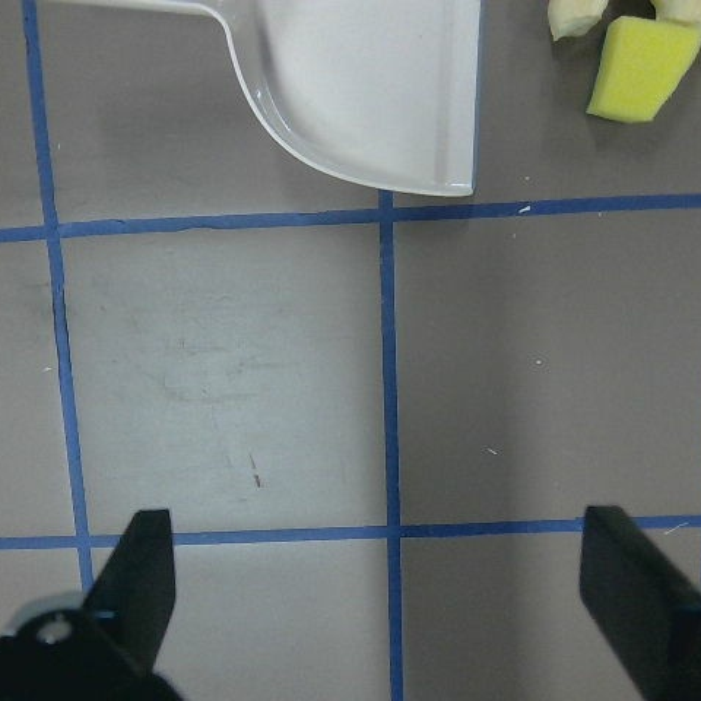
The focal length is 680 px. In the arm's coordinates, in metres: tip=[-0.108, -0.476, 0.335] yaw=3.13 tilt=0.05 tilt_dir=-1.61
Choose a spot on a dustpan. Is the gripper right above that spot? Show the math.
Dustpan: at (376, 88)
Spot straight below the gripper: (354, 328)
Offset right in the image: about 0.016 m
Offset up in the image: about 0.166 m
Image right, in the arm's axes = (cos(yaw), sin(yaw)) = (cos(3.13), sin(3.13)) = (-1.000, 0.012)
Image up, in the arm's axes = (-sin(yaw), cos(yaw)) = (-0.012, -1.000)
Move = offset right * image right + offset up * image up = 0.016 * (-1.000, 0.012) + 0.166 * (-0.012, -1.000) = (-0.018, -0.166) m
Goal = tip + move = (-0.108, -0.476) + (-0.018, -0.166) = (-0.126, -0.642) m
Length of the move = sqrt((-0.018)^2 + (-0.166)^2) = 0.167 m
Lined up (within 0.02 m)? 0.167 >= 0.02, so no
